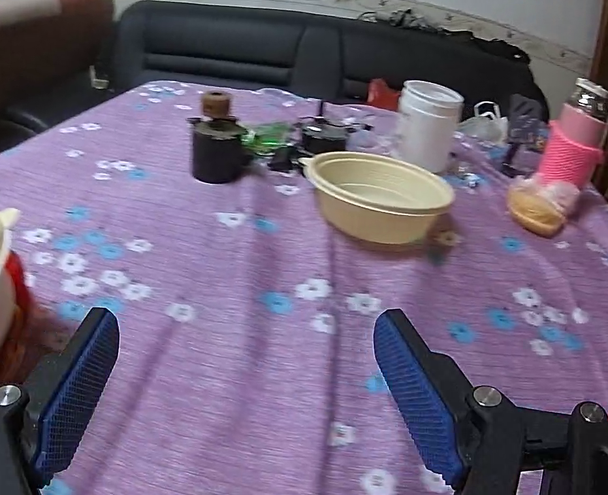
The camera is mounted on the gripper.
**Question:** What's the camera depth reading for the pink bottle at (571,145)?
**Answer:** 0.424 m

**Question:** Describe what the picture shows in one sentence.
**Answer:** A gripper with blue-padded fingers faces a table covered in a purple floral cloth, with a cream bowl, a white container, a pink bottle and small dark containers on it, and a black couch behind.

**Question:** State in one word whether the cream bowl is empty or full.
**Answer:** Empty

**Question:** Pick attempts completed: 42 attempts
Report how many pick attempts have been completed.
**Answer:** 42 attempts

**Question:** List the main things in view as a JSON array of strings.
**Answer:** ["cream bowl", "white container", "pink bottle", "small dark containers", "purple floral cloth", "black couch", "gripper fingers"]

